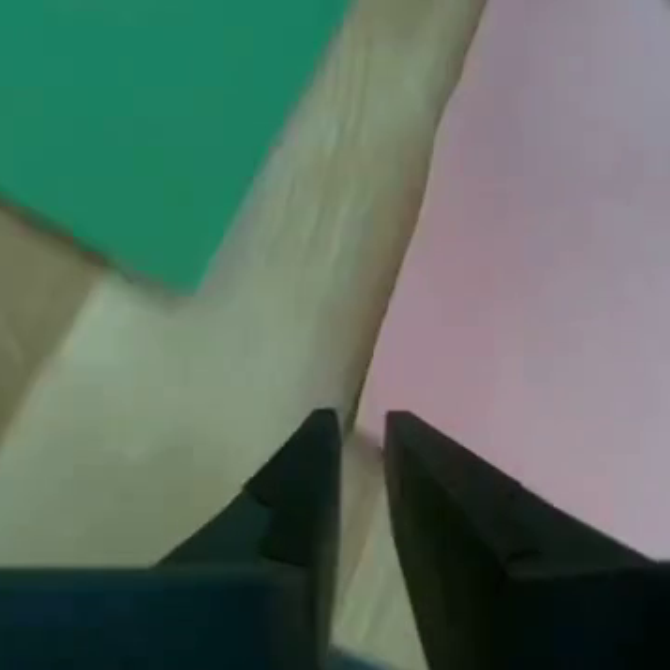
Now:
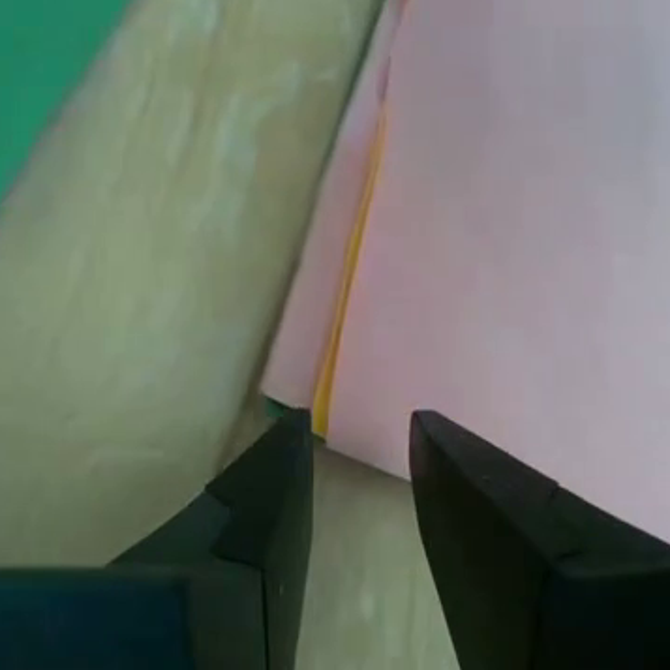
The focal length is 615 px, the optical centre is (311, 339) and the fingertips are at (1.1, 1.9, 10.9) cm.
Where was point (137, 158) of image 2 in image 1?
[283, 242]
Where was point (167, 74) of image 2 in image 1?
[304, 181]
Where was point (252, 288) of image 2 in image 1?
[354, 331]
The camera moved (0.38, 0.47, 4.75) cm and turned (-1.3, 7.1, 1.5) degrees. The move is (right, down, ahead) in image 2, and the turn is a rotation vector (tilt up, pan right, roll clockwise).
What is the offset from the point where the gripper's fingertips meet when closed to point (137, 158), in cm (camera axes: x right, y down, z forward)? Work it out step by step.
In image 1: (283, 242)
Lens distortion: small
Without the rotation = (283, 242) rotated by (1.3, -7.1, -1.5) degrees = (203, 228)
Parallax in y = 228 - 158 = 70 px
Pixels from centre = 228 - 339 = -111 px
Depth = (focal length * move down - pixels from centre * move ahead) / parallax = (615 * 0.47 - (-111) * 4.75) / 70 = (289.05 - (-527.25)) / 70 = 816.3 / 70 = 11.7 cm
Right of the camera = (x - centre x) * depth / focal length = (137 - 311) * 11.7 / 615 = -3.3 cm
Down from the camera = (y - centre y) * depth / focal length = (158 - 339) * 11.7 / 615 = -3.4 cm
From the fingertips = (right, down, depth) - fingertips = (-3.3, -3.4, 11.7) - (1.1, 1.9, 10.9) = (-4.4, -5.3, 0.8) cm
Between the fingers? no
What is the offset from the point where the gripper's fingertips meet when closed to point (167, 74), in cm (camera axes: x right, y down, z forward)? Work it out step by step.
In image 1: (304, 181)
Lens distortion: small
Without the rotation = (304, 181) rotated by (1.3, -7.1, -1.5) degrees = (223, 166)
Parallax in y = 166 - 74 = 92 px
Pixels from centre = 166 - 339 = -173 px
Depth = (focal length * move down - pixels from centre * move ahead) / parallax = (615 * 0.47 - (-173) * 4.75) / 92 = (289.05 - (-821.75)) / 92 = 1110.8 / 92 = 12.1 cm
Right of the camera = (x - centre x) * depth / focal length = (167 - 311) * 12.1 / 615 = -2.8 cm
Down from the camera = (y - centre y) * depth / focal length = (74 - 339) * 12.1 / 615 = -5.2 cm
From the fingertips = (right, down, depth) - fingertips = (-2.8, -5.2, 12.1) - (1.1, 1.9, 10.9) = (-3.9, -7.1, 1.2) cm
Between the fingers? no
